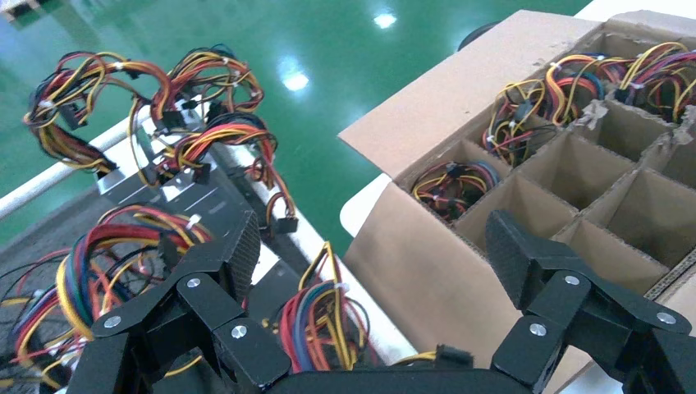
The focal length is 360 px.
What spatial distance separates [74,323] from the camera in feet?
0.61

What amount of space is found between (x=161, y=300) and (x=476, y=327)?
294 mm

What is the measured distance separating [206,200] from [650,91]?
53.8 centimetres

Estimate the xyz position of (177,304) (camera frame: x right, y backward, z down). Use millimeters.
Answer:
(-50, -104, 30)

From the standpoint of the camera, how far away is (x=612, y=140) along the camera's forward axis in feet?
1.46

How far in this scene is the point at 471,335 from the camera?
328 mm

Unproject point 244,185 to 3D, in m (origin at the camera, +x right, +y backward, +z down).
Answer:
(-0.129, -0.440, -0.020)

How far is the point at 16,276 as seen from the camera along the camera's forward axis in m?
0.57

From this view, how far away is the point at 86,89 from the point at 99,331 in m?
0.34

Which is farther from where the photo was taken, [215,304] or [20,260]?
[20,260]

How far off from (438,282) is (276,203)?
0.665 feet

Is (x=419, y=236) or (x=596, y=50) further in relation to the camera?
(x=596, y=50)

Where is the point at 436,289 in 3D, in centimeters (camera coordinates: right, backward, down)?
(8.8, -35.8, 8.9)

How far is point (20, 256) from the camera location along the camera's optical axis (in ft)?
1.96

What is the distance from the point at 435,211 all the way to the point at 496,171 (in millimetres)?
84

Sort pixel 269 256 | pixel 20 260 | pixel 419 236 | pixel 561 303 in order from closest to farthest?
pixel 561 303
pixel 269 256
pixel 419 236
pixel 20 260

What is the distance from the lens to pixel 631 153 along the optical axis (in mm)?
434

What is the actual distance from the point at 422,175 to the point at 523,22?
1.022 feet

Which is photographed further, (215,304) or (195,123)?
(195,123)

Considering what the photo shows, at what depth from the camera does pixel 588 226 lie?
1.094 ft

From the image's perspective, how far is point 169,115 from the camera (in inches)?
16.20

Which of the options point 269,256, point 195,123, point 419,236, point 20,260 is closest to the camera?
point 269,256

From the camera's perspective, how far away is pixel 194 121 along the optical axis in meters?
0.45
